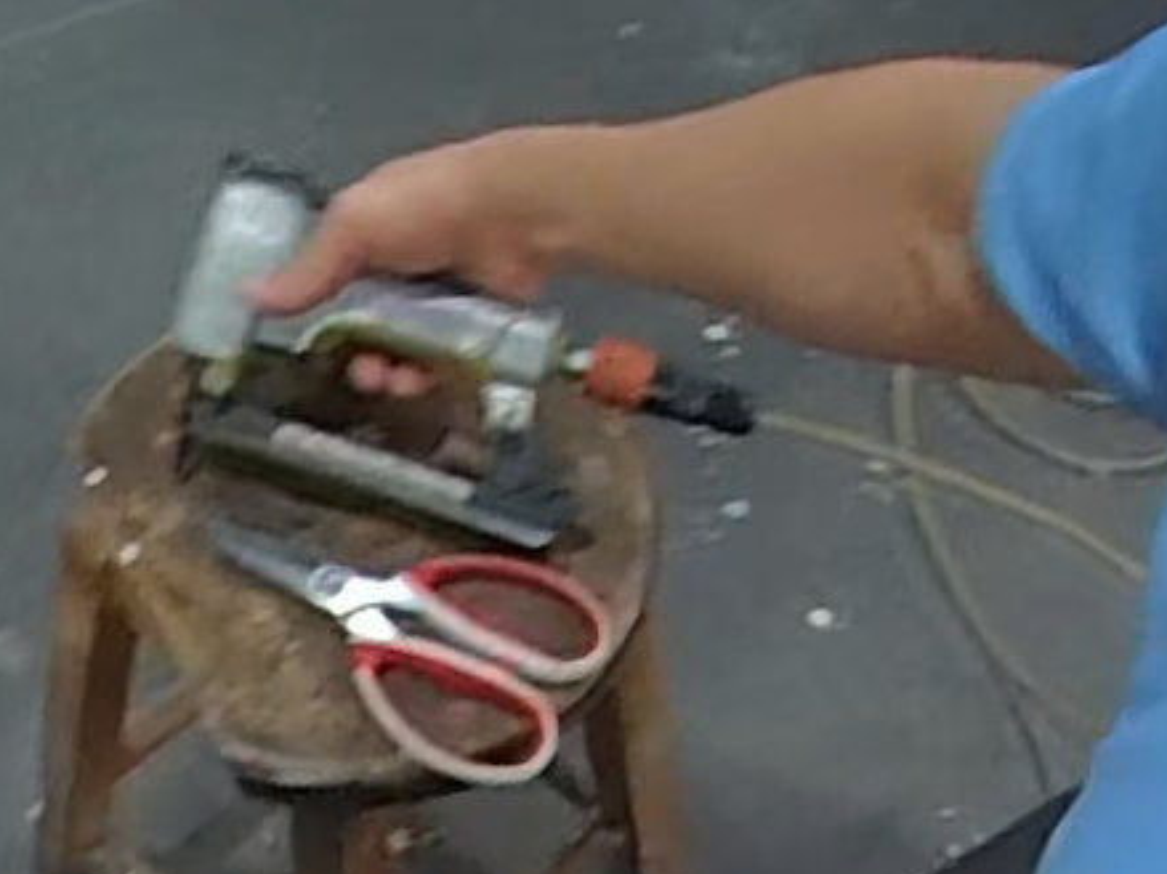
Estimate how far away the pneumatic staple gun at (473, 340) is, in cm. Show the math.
Edges: (220, 168), (755, 428)
Real span across the view ≈ 26.0 cm
Span in pixels = √((755 − 220)² + (428 − 168)²) = 595 px
Focal length ≈ 1700 px
Depth = focal length × real span / span in pixels = 1700 × 26.0 / 595 = 74.3 cm
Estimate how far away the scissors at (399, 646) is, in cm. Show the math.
Edges: (224, 561), (603, 604)
Real span across the view ≈ 16.2 cm
Span in pixels = √((603 − 224)² + (604 − 561)²) = 381 px
Depth = focal length × real span / span in pixels = 1700 × 16.2 / 381 = 72.3 cm
